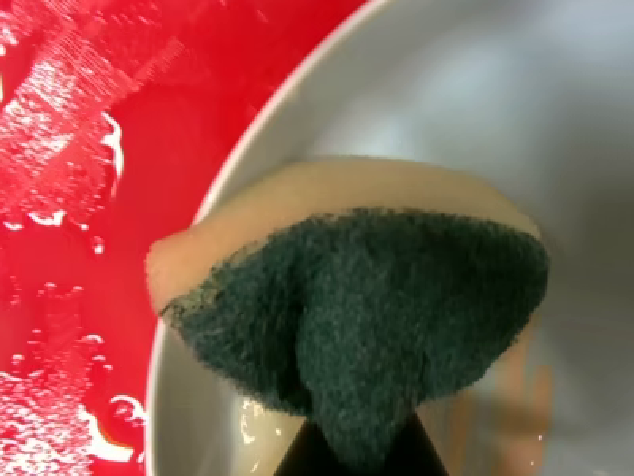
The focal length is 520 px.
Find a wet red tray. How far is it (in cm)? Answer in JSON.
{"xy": [67, 78], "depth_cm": 8.9}
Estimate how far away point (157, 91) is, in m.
0.091
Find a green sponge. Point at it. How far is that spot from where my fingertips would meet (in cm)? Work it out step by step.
Where the fingertips would meet: pixel (360, 428), depth ≈ 9.5 cm
Green sponge: pixel (355, 316), depth ≈ 7.3 cm
Ahead = object depth - fingertip depth = 7.3 - 9.5 = -2.2 cm
Right of the fingertips ≈ 0.0 cm
Down from the fingertips ≈ -2.4 cm
Distance = √(ahead² + right² + down²) = √((-2.2)² + 0.0² + (-2.4)²) = 3.3 cm
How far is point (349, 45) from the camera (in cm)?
8.8
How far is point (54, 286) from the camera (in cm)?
9.6
